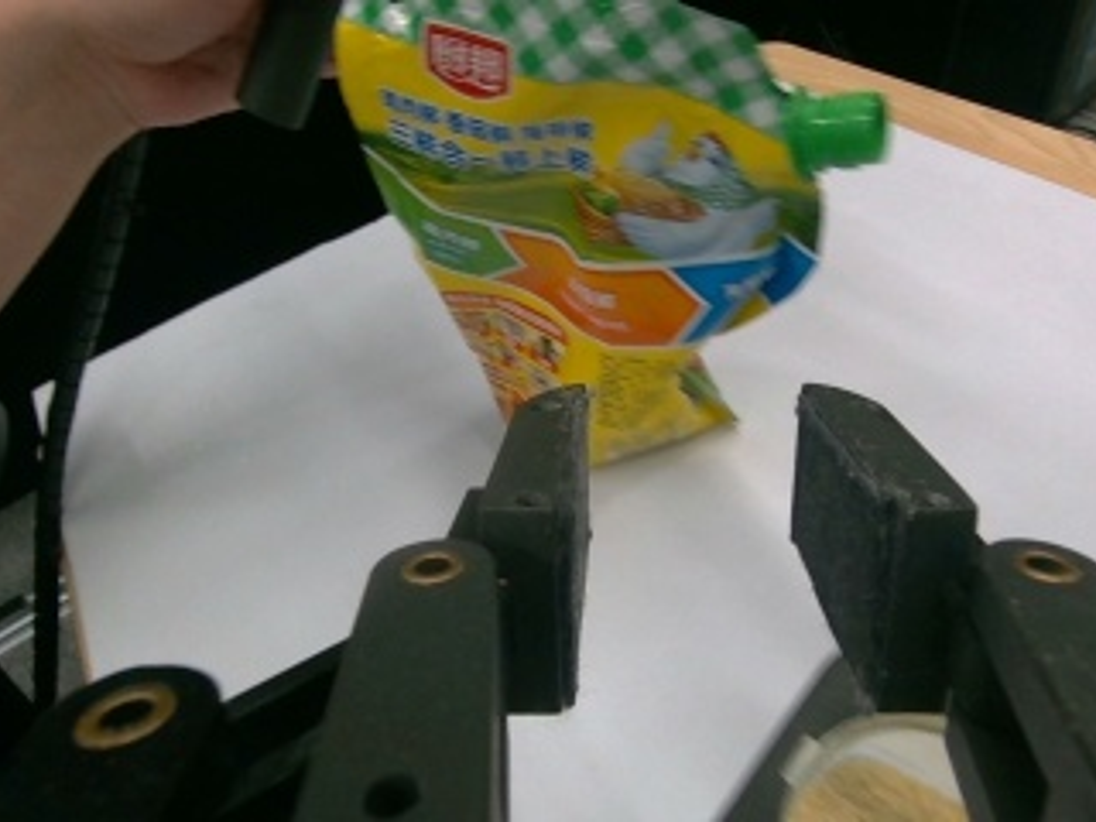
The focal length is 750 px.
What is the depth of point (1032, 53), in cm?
134.5
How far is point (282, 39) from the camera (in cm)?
25.0
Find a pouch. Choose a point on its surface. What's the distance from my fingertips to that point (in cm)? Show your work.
Where the fingertips would meet: pixel (694, 453), depth ≈ 11.2 cm
Pouch: pixel (597, 220), depth ≈ 20.6 cm
Forward = object depth − fingertip depth = 20.6 − 11.2 = 9.4 cm
Right of the fingertips ≈ -1.9 cm
Down from the fingertips ≈ -5.9 cm
Total distance = √(forward² + right² + down²) = √(9.4² + (-1.9)² + (-5.9)²) = 11.3 cm
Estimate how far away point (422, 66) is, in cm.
18.4
